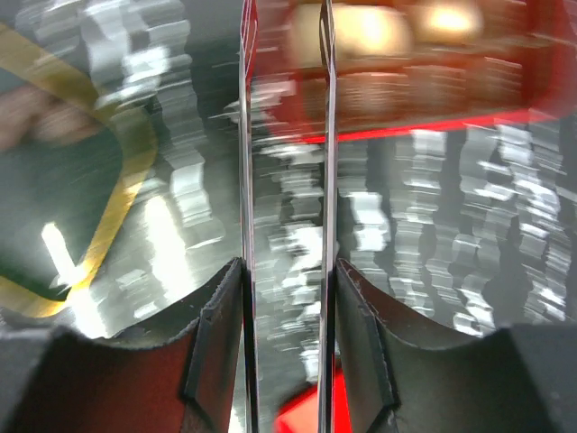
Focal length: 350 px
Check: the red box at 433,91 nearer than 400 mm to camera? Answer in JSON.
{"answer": true}
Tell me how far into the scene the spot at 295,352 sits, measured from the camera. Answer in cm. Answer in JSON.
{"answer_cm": 33.4}
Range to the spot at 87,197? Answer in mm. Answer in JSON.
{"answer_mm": 290}
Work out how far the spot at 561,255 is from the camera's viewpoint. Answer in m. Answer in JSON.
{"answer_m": 0.310}
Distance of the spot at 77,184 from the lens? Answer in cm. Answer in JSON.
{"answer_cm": 28.8}
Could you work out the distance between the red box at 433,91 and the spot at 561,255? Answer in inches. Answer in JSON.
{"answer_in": 7.4}
